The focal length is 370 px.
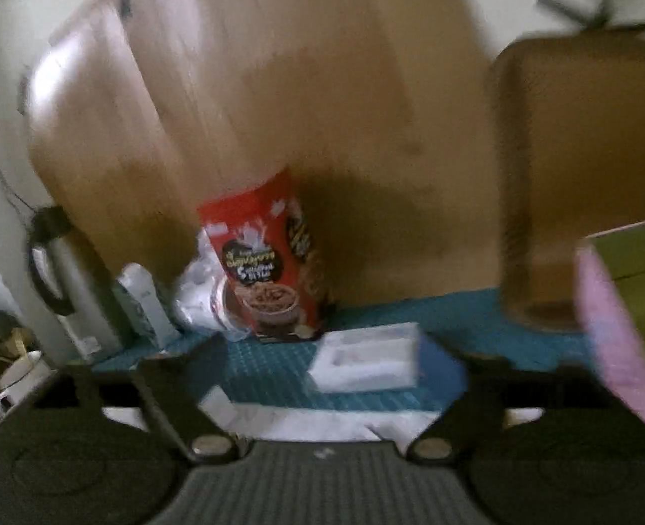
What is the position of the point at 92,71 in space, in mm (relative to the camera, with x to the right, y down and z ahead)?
(-338, -275, 415)

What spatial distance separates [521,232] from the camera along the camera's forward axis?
1.194ft

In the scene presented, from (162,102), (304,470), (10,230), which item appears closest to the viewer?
(304,470)

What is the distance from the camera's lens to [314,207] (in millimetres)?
435

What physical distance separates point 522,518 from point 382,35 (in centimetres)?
37.7

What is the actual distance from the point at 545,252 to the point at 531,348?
0.129m

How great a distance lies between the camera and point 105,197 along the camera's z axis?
1.740 ft

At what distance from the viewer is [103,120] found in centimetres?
45.5

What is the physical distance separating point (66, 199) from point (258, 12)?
0.482m

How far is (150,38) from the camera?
373 mm

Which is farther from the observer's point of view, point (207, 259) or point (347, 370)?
point (207, 259)

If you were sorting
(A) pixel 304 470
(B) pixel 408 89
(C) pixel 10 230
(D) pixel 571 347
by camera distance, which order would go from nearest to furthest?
(A) pixel 304 470 → (D) pixel 571 347 → (B) pixel 408 89 → (C) pixel 10 230

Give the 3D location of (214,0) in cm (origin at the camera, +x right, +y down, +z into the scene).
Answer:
(-12.3, -29.3, 33.1)

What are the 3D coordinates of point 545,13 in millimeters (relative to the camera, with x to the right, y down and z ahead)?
(218, -240, 254)

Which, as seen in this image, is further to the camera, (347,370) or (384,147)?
(384,147)

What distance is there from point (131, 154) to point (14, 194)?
38.3 cm

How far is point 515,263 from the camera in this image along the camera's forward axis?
0.381m

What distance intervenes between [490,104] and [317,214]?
0.760ft

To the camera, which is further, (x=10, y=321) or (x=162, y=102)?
(x=10, y=321)

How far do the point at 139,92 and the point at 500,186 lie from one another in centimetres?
46.4

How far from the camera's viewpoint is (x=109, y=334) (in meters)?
0.506

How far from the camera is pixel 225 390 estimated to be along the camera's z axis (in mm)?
373

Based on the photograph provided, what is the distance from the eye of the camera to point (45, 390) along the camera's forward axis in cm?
6.3
